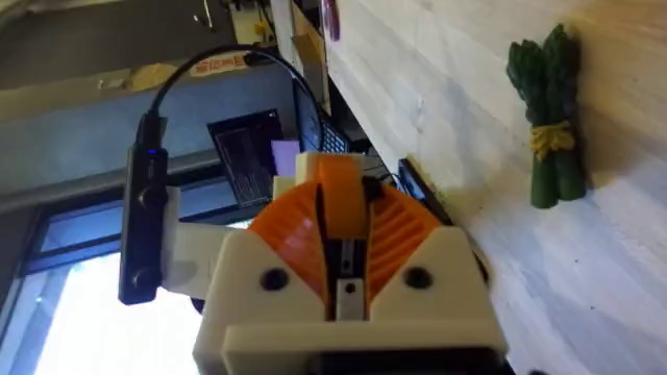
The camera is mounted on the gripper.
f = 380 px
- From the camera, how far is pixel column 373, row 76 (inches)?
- ~22.7 in
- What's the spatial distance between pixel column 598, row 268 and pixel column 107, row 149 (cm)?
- ~429.0 cm
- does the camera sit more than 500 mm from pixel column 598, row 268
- no
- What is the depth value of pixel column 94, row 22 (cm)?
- ~453.3 cm
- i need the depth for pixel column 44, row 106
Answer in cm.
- ~349.2 cm
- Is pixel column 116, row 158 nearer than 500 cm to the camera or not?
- yes
